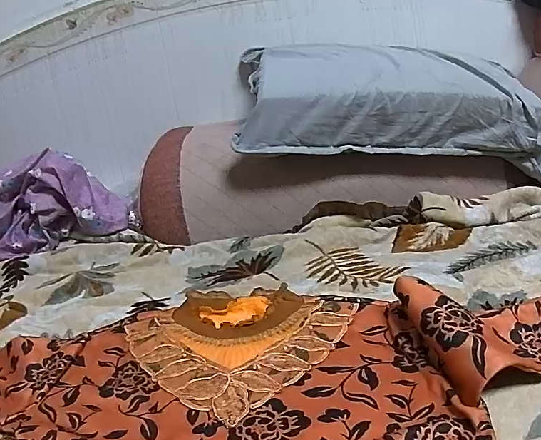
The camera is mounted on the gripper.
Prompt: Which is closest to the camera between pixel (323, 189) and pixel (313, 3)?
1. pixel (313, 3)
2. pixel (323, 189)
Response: 2

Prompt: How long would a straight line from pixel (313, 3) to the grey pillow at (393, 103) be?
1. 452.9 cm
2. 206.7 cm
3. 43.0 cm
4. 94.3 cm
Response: 3

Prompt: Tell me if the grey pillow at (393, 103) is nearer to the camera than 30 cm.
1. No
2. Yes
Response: 1

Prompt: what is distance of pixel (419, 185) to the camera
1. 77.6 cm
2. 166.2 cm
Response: 1

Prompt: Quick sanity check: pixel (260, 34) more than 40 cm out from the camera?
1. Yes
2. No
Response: 1

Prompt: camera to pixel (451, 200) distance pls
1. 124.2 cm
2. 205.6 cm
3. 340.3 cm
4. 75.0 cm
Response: 4

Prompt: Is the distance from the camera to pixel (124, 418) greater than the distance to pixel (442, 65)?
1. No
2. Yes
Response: 1

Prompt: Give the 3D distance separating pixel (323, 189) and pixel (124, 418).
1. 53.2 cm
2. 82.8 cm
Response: 1

